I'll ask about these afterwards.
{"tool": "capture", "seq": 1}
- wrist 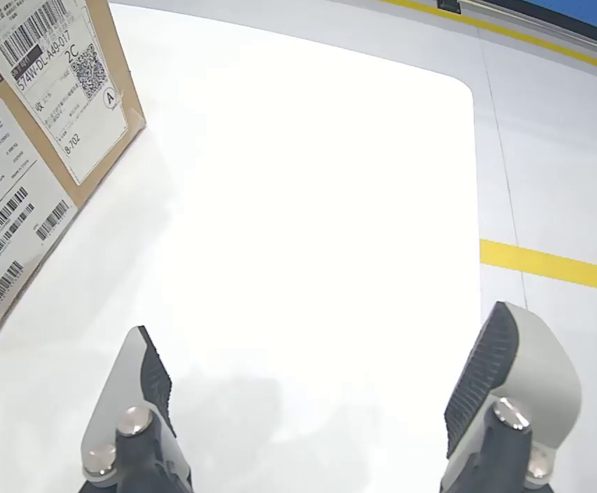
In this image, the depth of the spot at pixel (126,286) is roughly 25 cm.
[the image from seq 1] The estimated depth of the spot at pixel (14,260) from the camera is 22 cm.
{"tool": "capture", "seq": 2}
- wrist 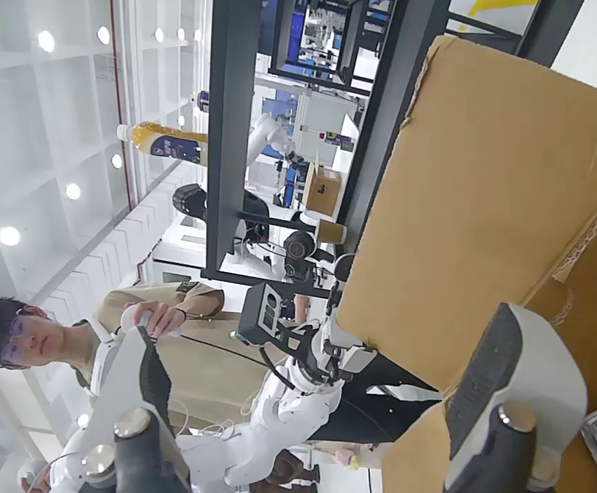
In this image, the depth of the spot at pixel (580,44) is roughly 40 cm.
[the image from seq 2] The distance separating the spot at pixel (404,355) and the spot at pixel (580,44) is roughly 45 cm.
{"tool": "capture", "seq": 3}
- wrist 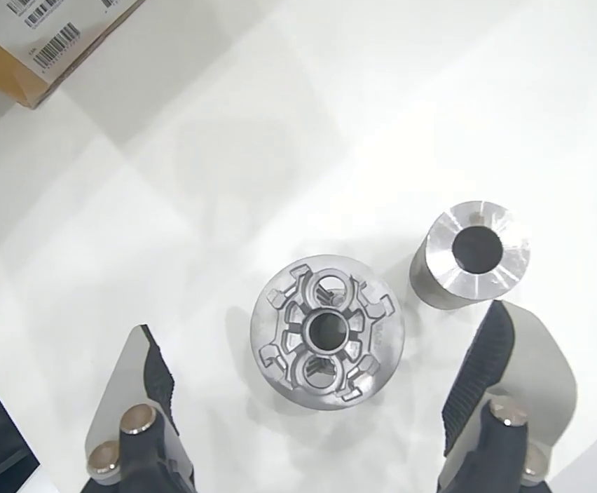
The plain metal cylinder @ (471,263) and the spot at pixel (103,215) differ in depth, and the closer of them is the plain metal cylinder @ (471,263).
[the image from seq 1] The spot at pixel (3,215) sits 20 cm from the camera.
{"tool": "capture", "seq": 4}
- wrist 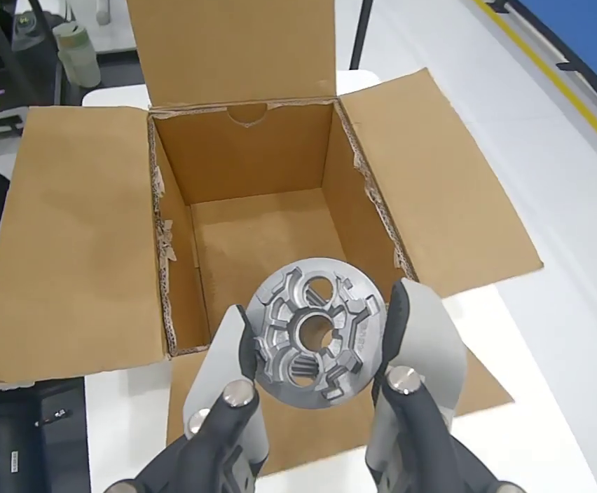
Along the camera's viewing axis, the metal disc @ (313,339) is 12 cm out.
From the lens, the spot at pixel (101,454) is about 36 cm away.
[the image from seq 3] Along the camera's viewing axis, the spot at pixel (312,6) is 21 cm out.
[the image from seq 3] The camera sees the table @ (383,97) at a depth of 19 cm.
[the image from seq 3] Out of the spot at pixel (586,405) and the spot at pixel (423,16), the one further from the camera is the spot at pixel (423,16).
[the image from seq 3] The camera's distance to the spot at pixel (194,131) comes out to 21 cm.
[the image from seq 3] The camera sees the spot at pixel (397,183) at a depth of 18 cm.
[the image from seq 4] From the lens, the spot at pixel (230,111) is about 45 cm away.
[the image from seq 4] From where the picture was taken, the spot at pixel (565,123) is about 181 cm away.
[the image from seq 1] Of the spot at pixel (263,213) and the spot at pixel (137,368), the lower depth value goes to the spot at pixel (137,368).
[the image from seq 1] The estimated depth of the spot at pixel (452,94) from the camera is 41 cm.
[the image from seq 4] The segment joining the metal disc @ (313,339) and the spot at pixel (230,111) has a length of 39 cm.
